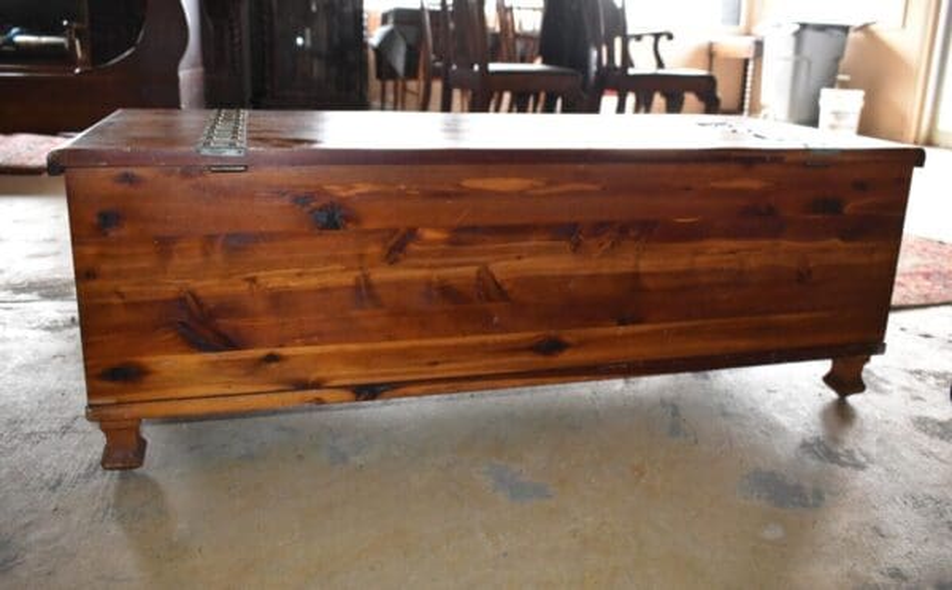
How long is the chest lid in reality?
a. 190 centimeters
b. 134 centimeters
b
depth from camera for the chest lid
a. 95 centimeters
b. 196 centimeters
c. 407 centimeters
b
